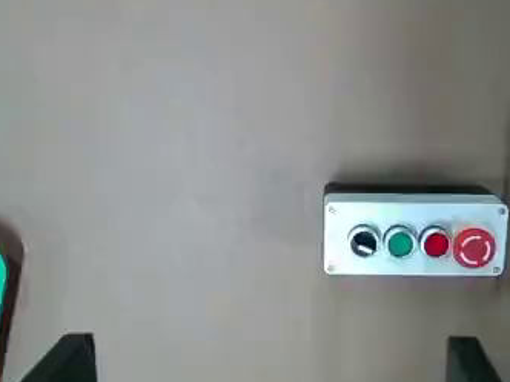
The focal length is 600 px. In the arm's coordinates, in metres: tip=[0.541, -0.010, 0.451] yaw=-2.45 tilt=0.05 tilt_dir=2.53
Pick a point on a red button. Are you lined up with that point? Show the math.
Red button: pixel (473, 243)
Spot straight below the gripper: (300, 125)
Error right in the picture ~ 0.158 m
Error up in the picture ~ -0.098 m
Picture right, in the arm's axes = (cos(yaw), sin(yaw)) = (cos(-2.45), sin(-2.45)) = (-0.770, -0.638)
Picture up, in the arm's axes = (-sin(yaw), cos(yaw)) = (0.638, -0.770)
Move = error right * picture right + error up * picture up = 0.158 * (-0.770, -0.638) + (-0.098) * (0.638, -0.770) = (-0.184, -0.025) m
New position = tip + move = (0.541, -0.010) + (-0.184, -0.025) = (0.357, -0.035) m
Distance to move = sqrt((-0.184)**2 + (-0.025)**2) = 0.186 m
Lined up (within 0.02 m)? 0.186 >= 0.02, so no
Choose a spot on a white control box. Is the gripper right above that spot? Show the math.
White control box: pixel (415, 235)
Spot straight below the gripper: (300, 125)
Error right in the picture ~ 0.106 m
Error up in the picture ~ -0.094 m
Picture right, in the arm's axes = (cos(yaw), sin(yaw)) = (cos(-2.45), sin(-2.45)) = (-0.770, -0.638)
Picture up, in the arm's axes = (-sin(yaw), cos(yaw)) = (0.638, -0.770)
Move = error right * picture right + error up * picture up = 0.106 * (-0.770, -0.638) + (-0.094) * (0.638, -0.770) = (-0.142, 0.005) m
New position = tip + move = (0.541, -0.010) + (-0.142, 0.005) = (0.399, -0.005) m
Distance to move = sqrt((-0.142)**2 + 0.005**2) = 0.142 m
Lined up (within 0.02 m)? 0.142 >= 0.02, so no
